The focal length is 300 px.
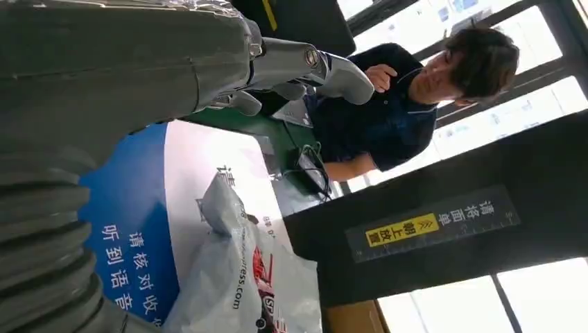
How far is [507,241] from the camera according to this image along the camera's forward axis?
33.5 centimetres

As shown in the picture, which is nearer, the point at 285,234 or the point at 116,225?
the point at 116,225

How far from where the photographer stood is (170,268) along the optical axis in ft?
0.871

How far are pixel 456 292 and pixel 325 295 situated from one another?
334.6 cm

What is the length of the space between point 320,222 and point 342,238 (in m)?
0.041

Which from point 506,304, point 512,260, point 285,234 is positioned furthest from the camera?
point 506,304

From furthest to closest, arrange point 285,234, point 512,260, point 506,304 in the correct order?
1. point 506,304
2. point 285,234
3. point 512,260

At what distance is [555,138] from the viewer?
317mm

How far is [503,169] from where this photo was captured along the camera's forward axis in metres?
0.338

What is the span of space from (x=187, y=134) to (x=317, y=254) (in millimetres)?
249

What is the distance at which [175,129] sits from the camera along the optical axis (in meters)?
0.342

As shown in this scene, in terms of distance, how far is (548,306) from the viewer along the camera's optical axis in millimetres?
2788

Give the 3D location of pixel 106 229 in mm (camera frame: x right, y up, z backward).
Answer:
(-150, -48, -229)

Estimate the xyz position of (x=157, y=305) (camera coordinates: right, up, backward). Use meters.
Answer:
(-0.116, -0.113, -0.242)

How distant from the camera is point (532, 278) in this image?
285.7cm

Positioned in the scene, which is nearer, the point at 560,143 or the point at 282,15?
the point at 560,143

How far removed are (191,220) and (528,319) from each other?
12.204 feet

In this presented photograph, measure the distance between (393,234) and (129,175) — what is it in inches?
12.46

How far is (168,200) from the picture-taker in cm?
29.4

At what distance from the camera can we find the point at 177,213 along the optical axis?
0.296 m

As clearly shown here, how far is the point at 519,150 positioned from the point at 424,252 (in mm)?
161

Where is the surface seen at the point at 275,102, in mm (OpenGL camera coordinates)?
(-49, 137, -621)
